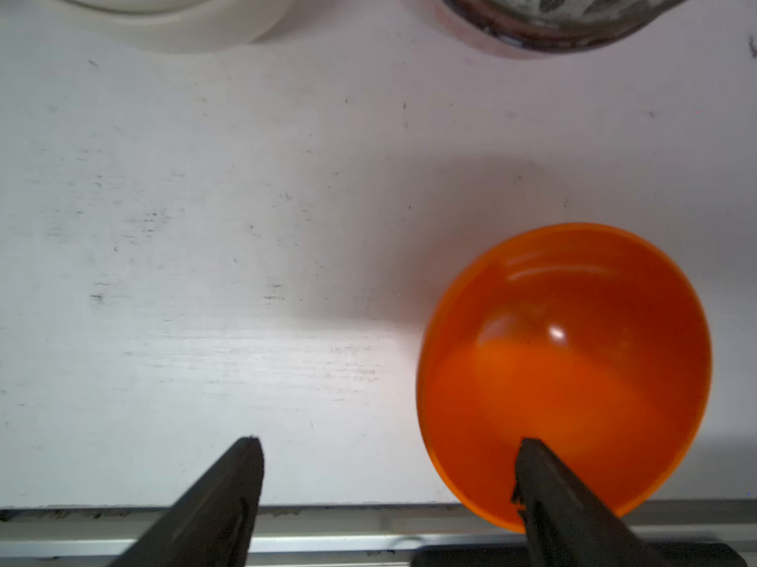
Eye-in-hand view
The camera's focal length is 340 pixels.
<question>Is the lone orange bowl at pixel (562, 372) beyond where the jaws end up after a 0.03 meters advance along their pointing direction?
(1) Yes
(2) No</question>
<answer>1</answer>
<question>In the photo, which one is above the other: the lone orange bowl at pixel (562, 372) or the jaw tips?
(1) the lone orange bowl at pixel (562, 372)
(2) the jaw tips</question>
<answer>1</answer>
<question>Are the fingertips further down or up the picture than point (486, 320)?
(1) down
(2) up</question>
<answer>1</answer>
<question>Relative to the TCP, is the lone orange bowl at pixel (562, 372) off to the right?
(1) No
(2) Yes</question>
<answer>2</answer>
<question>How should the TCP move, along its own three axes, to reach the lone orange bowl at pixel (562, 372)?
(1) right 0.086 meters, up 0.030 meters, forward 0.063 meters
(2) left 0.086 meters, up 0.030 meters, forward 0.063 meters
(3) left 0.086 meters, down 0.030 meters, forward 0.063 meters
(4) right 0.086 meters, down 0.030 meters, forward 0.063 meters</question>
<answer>4</answer>
